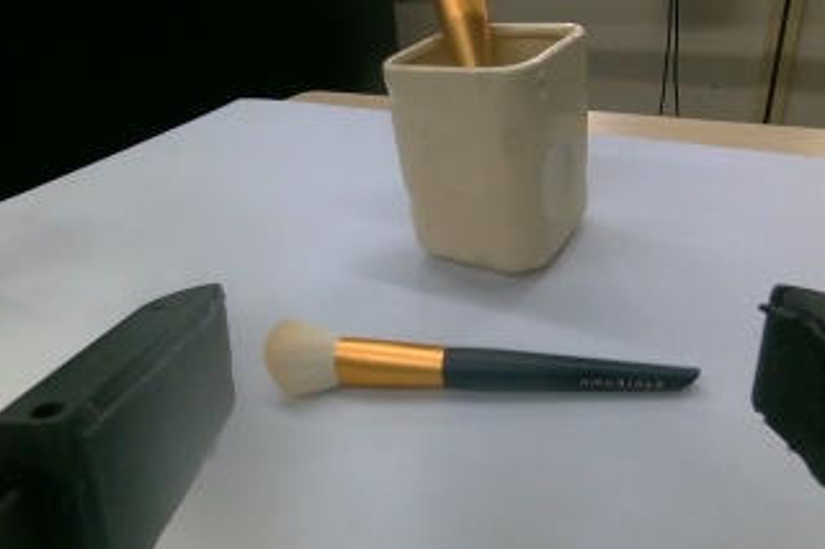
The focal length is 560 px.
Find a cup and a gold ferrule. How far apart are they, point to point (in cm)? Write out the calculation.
Cup: pixel (491, 119), depth ≈ 24.2 cm
Gold ferrule: pixel (377, 364), depth ≈ 23.3 cm
Difference in the image plane ≈ 11.5 cm
Depth difference = 24.2 − 23.3 = 0.9 cm
Distance = √(difference in the image plane² + depth difference²) = √(11.5² + 0.9²) = 11.5 cm
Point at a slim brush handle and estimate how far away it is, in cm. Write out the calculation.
Position in the image: (478, 369)
Edges: (444, 367), (691, 379)
Apparent size = √((691 − 444)² + (379 − 367)²) = 247 px
Actual size ≈ 9.6 cm
Distance = focal length × actual size / apparent size = 560 × 9.6 / 247 = 21.8 cm
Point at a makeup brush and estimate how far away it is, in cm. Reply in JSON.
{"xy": [315, 362], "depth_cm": 23.3}
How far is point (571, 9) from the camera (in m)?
1.419
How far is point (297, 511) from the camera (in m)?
0.197
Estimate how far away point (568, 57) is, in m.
0.257
